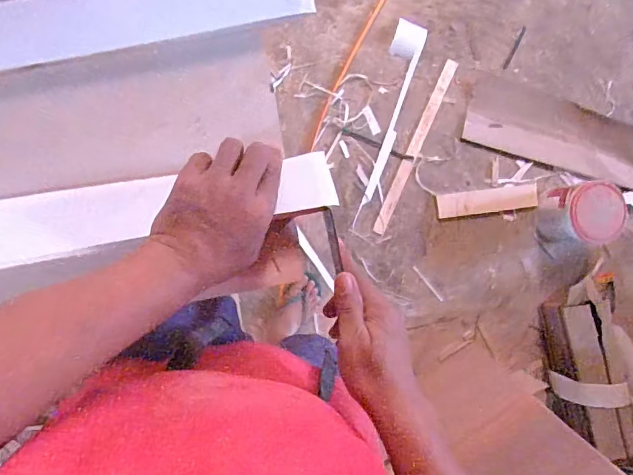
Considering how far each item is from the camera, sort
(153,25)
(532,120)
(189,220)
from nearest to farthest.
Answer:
(189,220) < (153,25) < (532,120)

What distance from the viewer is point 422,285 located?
4.413 feet

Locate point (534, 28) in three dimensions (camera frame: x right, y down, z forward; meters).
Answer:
(0.645, -0.615, 1.266)

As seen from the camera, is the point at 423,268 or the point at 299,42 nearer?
the point at 299,42

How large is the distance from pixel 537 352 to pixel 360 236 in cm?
67.8

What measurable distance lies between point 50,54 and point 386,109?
954 millimetres

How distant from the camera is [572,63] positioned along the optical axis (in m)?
1.327

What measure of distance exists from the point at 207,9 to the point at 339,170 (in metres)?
0.860

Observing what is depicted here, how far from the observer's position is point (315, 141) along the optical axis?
125.8 centimetres

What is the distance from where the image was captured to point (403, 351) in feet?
4.499

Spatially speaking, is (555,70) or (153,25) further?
(555,70)

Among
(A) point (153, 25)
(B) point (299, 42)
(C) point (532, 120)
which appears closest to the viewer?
(A) point (153, 25)

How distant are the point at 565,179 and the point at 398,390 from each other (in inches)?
32.57

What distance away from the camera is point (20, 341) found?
0.307 m

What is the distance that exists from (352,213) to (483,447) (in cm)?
80.2

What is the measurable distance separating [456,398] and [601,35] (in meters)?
1.189

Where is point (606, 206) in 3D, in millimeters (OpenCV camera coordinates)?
(788, -83, 1148)

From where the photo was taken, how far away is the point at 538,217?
130.1 centimetres

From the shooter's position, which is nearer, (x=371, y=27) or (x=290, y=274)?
(x=290, y=274)

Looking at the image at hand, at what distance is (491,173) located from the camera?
1.293 m

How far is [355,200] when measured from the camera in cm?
128.1

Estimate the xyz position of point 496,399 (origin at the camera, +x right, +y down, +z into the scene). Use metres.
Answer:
(0.548, 0.491, 1.311)

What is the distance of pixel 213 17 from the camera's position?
17.28 inches
